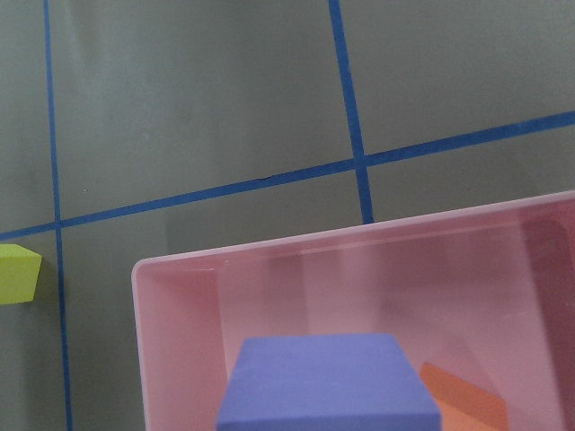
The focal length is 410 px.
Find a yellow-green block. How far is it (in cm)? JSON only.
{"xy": [19, 262], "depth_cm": 52.6}
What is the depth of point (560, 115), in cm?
29.9
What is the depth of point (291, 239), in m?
0.276
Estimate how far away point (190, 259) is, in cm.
32.4
